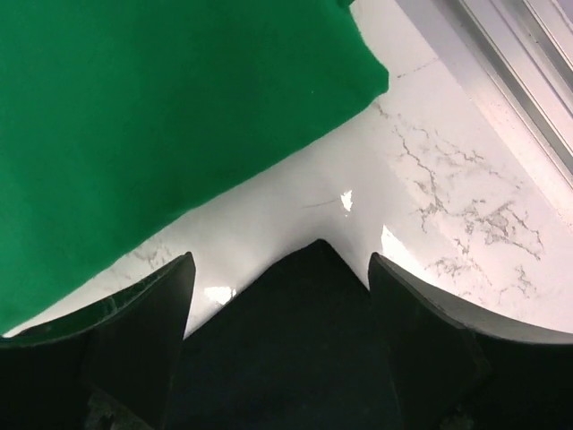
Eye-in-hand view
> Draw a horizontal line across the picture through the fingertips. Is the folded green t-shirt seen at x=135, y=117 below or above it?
The folded green t-shirt seen at x=135, y=117 appears above the fingertips in the picture.
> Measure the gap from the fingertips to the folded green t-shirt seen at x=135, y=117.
About 8.1 cm straight-line.
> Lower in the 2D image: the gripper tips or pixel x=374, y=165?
In the 2D image, the gripper tips appear lower than pixel x=374, y=165.
